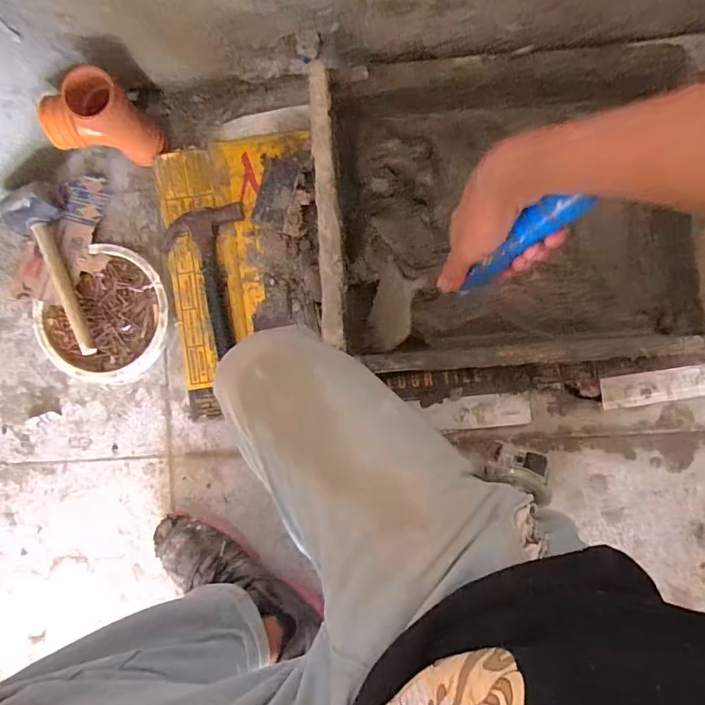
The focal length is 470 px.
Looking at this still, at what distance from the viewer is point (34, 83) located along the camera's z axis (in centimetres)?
59.9

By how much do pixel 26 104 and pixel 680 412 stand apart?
3.218ft

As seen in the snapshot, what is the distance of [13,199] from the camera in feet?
2.143

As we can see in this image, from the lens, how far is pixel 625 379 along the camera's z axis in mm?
667

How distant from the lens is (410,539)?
0.394 meters

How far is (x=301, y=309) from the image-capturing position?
69.2cm

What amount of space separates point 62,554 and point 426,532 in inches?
24.37

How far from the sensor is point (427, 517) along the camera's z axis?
40.3cm

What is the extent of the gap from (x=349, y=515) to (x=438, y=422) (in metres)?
0.293

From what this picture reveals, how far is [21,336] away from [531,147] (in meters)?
0.748

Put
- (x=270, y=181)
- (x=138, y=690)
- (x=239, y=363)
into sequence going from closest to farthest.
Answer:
(x=138, y=690)
(x=239, y=363)
(x=270, y=181)

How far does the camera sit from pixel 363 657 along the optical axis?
36.7cm

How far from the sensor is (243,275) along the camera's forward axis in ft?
2.279

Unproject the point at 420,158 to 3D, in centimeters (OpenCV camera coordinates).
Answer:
(9.0, -25.6, 62.0)

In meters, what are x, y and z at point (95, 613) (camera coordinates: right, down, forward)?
(-0.392, 0.398, 0.716)

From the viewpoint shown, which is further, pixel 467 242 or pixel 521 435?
pixel 521 435

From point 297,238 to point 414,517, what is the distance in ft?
1.417

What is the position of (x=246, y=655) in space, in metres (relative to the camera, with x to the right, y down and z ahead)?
(-0.117, 0.334, 0.516)

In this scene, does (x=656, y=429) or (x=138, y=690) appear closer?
(x=138, y=690)

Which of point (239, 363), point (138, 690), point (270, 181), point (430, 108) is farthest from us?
point (270, 181)

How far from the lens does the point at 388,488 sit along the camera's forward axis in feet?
1.339

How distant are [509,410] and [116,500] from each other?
599 millimetres
